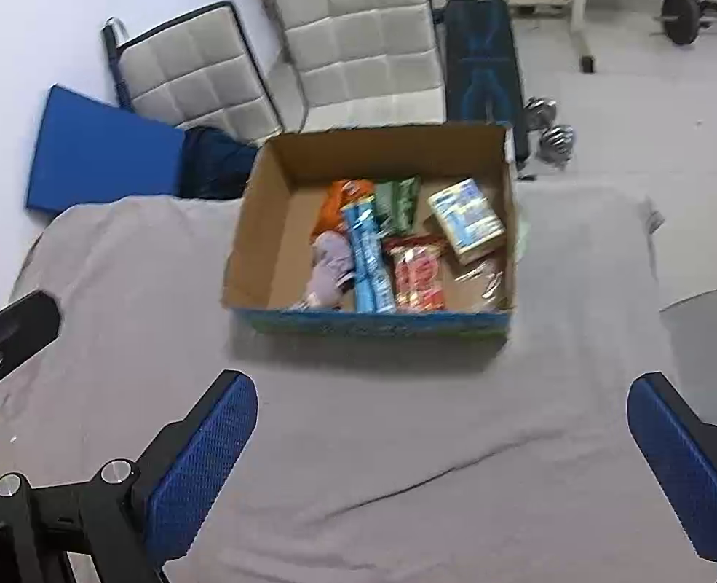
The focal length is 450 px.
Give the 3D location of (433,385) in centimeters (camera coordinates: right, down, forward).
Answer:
(8.5, 11.1, 51.8)

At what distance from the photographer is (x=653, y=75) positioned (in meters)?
1.492

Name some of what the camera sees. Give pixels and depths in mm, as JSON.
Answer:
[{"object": "cloth-covered table", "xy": [408, 481], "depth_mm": 477}, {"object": "box", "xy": [365, 322], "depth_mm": 490}, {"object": "lilac cloth", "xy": [328, 273], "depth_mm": 561}]

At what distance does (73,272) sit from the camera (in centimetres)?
73.7

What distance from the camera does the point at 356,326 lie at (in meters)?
0.510

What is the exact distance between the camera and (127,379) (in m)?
0.619

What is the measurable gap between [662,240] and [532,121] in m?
0.630

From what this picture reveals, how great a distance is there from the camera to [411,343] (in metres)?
0.546

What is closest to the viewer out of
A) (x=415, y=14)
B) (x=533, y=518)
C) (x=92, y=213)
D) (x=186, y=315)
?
(x=533, y=518)

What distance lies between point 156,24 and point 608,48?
189.7 cm

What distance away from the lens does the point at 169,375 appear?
60.6 cm

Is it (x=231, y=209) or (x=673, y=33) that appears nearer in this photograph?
(x=231, y=209)

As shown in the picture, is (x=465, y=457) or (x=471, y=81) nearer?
(x=465, y=457)

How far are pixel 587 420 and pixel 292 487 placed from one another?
353 millimetres

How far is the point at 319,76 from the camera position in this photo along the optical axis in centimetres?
113.9

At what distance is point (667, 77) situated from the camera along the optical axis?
4.822ft

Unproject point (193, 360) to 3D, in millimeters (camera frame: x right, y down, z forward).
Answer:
(-236, 100, 608)

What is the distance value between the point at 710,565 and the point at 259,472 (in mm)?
556
